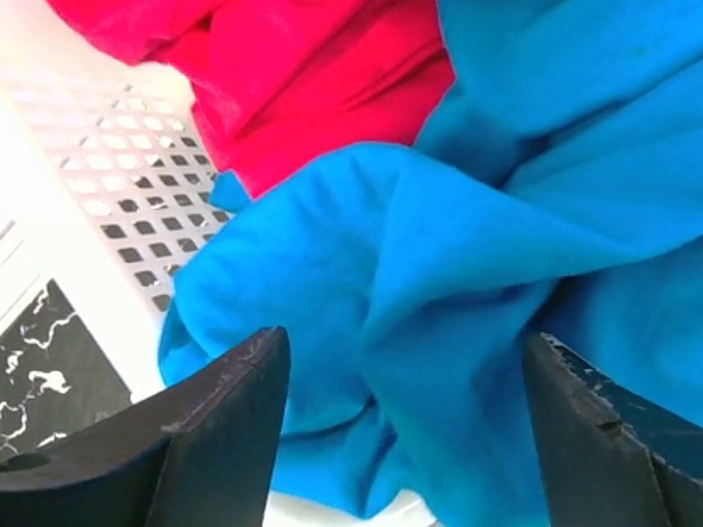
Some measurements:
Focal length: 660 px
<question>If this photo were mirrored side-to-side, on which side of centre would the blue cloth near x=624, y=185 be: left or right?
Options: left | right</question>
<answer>left</answer>
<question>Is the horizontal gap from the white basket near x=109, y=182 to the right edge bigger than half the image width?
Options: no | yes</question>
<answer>yes</answer>
